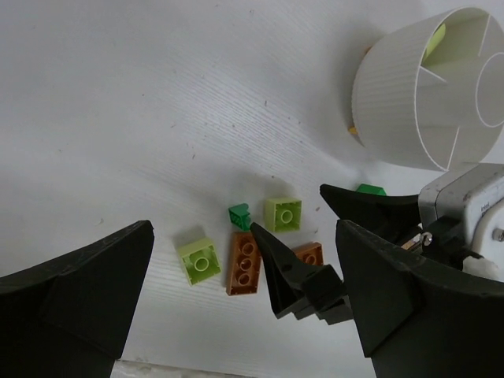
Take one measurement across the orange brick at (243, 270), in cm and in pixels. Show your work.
Actual span ~ 6.5 cm
Opposite edges: (241, 294), (248, 232)
Span in the image = sqrt((248 - 241)**2 + (294 - 232)**2) = 62 px
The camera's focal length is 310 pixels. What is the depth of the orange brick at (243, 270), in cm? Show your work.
Distance = focal length * actual span / span in the image = 310 * 6.5 / 62 = 32.5 cm
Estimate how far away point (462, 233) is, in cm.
12.5
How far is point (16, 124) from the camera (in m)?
0.22
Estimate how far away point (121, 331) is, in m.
0.12
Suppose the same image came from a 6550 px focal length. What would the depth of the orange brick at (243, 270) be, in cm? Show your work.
Distance = focal length * actual span / span in the image = 6550 * 6.5 / 62 = 686.7 cm
